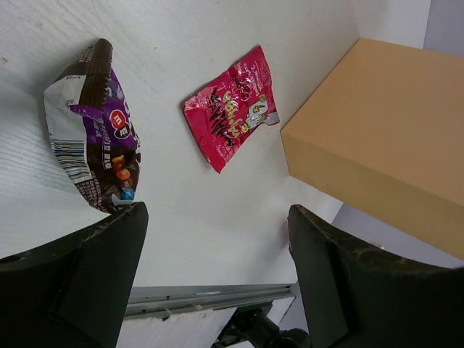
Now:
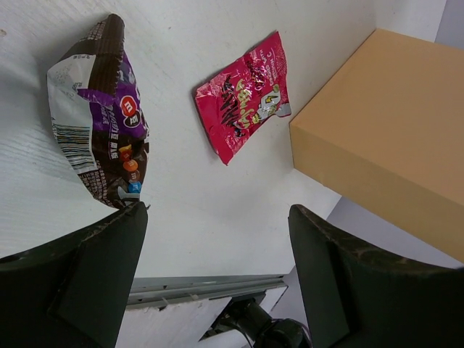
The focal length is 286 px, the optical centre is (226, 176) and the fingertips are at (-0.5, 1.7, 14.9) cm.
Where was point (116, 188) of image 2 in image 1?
[110, 196]
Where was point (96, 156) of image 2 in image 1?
[91, 167]
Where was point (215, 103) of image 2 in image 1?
[204, 114]
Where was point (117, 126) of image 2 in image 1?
[109, 138]
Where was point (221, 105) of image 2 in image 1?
[209, 116]
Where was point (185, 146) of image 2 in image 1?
[177, 156]
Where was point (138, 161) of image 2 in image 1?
[130, 170]
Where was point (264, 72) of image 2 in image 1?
[250, 83]
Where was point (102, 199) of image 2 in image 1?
[97, 205]
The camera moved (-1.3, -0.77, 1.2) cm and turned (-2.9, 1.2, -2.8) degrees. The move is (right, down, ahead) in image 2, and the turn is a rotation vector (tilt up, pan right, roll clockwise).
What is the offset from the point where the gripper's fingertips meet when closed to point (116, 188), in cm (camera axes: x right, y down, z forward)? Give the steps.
In image 1: (110, 196)
Lens distortion: small
Without the rotation = (110, 196) rotated by (2.9, -1.2, 2.8) degrees = (103, 176)
Shift in x = 103 − 116 = -13 px
Pixels from centre = 103 − 226 = -123 px
Depth = (focal length × move right − pixels from centre × move ahead) / shift = (286 × (-1.3) − (-123) × 1.2) / (-13) = (-371.8 − (-147.6)) / (-13) = -224.2 / (-13) = 17.2 cm
Right of the camera = (x − centre x) × depth / focal length = (116 − 226) × 17.2 / 286 = -6.6 cm
Down from the camera = (y − centre y) × depth / focal length = (188 − 176) × 17.2 / 286 = 0.7 cm
Offset = (right, down, depth) − fingertips = (-6.6, 0.7, 17.2) − (-0.5, 1.7, 14.9) = (-6.1, -1.0, 2.3) cm
Between the fingers? no
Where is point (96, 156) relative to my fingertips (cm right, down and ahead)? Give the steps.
In image 1: (91, 167)
Lens distortion: small
Without the rotation = (91, 167) rotated by (2.9, -1.2, 2.8) degrees = (84, 145)
Shift in x = 84 − 96 = -12 px
Pixels from centre = 84 − 226 = -142 px
Depth = (focal length × move right − pixels from centre × move ahead) / shift = (286 × (-1.3) − (-142) × 1.2) / (-12) = (-371.8 − (-170.4)) / (-12) = -201.4 / (-12) = 16.8 cm
Right of the camera = (x − centre x) × depth / focal length = (96 − 226) × 16.8 / 286 = -7.6 cm
Down from the camera = (y − centre y) × depth / focal length = (156 − 176) × 16.8 / 286 = -1.2 cm
Offset = (right, down, depth) − fingertips = (-7.6, -1.2, 16.8) − (-0.5, 1.7, 14.9) = (-7.1, -2.9, 1.9) cm
Between the fingers? no
